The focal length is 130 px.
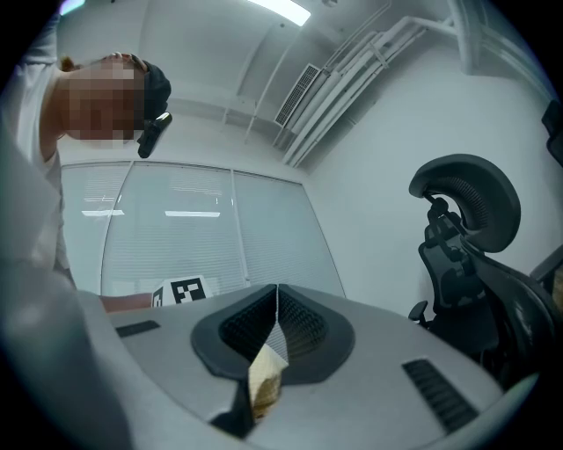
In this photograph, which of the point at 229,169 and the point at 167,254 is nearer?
the point at 167,254

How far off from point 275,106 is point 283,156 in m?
0.850

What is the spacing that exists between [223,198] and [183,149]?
2.782ft

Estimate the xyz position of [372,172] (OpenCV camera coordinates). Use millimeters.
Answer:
(1070, -594, 1327)

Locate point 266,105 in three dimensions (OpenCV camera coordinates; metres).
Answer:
(-0.225, -1.859, 1.674)

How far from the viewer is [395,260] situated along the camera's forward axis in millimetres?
1071

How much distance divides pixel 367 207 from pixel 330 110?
1352mm

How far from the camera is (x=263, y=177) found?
1655 mm

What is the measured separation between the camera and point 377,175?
127.5cm

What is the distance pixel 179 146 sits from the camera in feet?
3.996

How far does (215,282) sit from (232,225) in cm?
49.8

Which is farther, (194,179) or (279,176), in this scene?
(279,176)

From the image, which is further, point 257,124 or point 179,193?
point 257,124

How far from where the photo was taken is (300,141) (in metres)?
1.746

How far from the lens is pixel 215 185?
1235 mm

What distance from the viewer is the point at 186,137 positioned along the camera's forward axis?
1.328m

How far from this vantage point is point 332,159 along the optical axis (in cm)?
185.0
